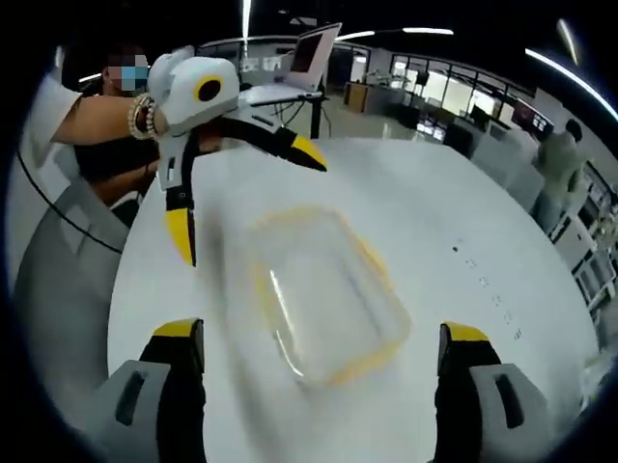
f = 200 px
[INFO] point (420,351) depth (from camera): 19 cm.
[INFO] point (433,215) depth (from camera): 37 cm.
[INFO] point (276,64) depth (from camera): 400 cm.
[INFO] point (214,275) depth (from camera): 25 cm.
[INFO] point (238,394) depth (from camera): 15 cm.
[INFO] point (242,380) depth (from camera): 16 cm.
